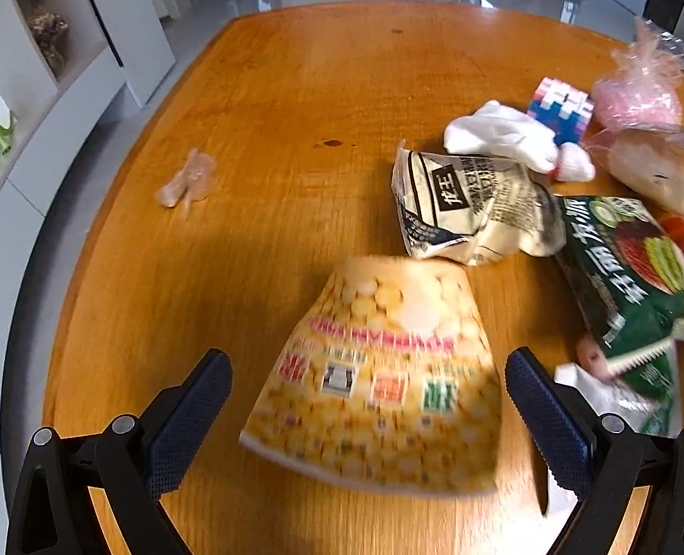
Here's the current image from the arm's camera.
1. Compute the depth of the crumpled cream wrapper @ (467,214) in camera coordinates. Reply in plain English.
The estimated depth of the crumpled cream wrapper @ (467,214) from the camera is 131 mm.
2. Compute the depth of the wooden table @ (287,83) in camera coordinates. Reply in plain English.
The estimated depth of the wooden table @ (287,83) from the camera is 228 mm.
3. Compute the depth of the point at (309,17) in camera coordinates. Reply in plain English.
The estimated depth of the point at (309,17) from the camera is 298 mm.
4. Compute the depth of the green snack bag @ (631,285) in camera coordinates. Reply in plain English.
The estimated depth of the green snack bag @ (631,285) from the camera is 96 mm.
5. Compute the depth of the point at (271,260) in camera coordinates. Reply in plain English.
The estimated depth of the point at (271,260) from the camera is 157 mm.
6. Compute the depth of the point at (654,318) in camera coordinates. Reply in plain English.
The estimated depth of the point at (654,318) from the camera is 85 mm.
